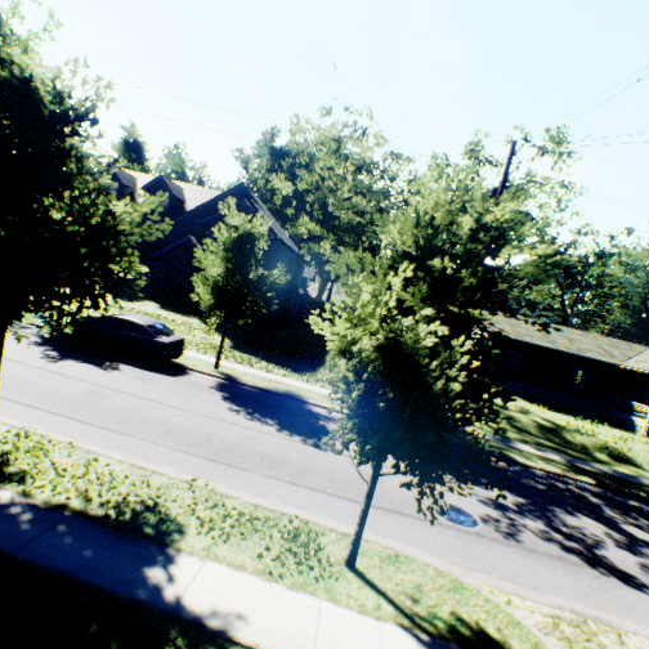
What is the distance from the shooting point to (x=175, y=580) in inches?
213

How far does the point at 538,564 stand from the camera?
8.67 meters

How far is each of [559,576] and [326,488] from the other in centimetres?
496

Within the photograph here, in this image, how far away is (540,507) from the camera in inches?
472

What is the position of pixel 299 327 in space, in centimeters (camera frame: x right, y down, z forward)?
(-262, 33, 4192)

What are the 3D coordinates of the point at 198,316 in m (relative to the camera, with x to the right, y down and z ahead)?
(-9.28, -0.61, 29.97)

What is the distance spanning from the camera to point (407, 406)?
200 inches

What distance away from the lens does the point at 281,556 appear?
6379mm

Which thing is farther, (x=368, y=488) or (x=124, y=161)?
(x=124, y=161)

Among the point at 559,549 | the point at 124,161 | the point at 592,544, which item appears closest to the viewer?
the point at 559,549

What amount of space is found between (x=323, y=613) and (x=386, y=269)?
4.96 metres

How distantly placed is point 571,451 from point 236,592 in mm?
20413

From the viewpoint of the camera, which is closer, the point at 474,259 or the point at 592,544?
the point at 474,259

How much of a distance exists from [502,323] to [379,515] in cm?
3035

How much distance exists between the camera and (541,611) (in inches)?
279

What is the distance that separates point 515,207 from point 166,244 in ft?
114

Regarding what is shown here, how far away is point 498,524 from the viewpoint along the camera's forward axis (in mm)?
10101

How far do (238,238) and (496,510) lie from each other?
13247mm

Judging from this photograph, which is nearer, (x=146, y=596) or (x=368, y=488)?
(x=146, y=596)

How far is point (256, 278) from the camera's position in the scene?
1898 cm

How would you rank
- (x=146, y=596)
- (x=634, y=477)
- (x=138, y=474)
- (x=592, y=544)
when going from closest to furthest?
(x=146, y=596)
(x=138, y=474)
(x=592, y=544)
(x=634, y=477)

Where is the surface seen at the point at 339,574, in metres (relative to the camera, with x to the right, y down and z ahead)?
(0.22, 3.93, 6.44)

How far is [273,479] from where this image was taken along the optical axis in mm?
9303
